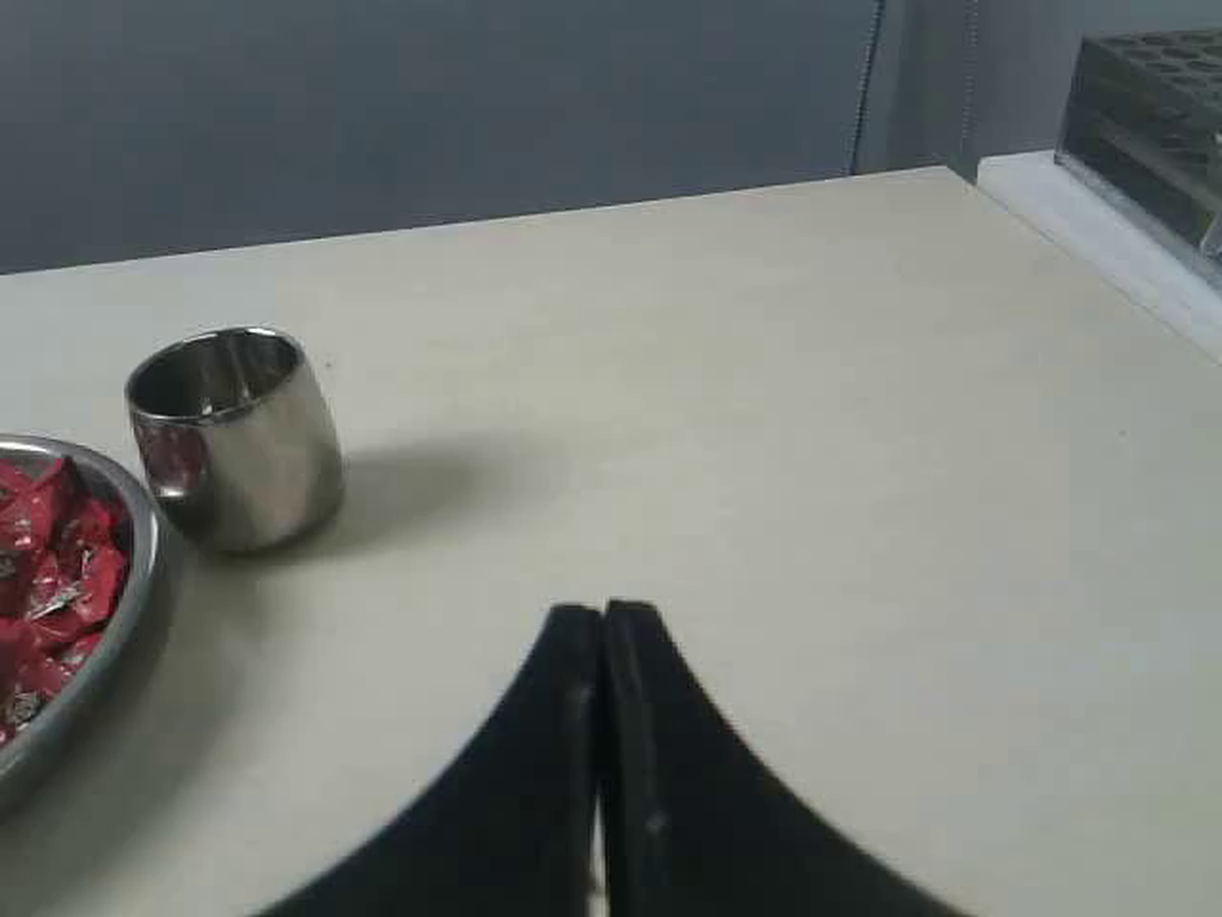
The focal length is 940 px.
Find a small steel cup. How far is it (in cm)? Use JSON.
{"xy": [233, 436], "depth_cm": 35.6}
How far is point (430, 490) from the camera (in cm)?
42.0
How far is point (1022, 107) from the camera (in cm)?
89.6
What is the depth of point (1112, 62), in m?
0.59
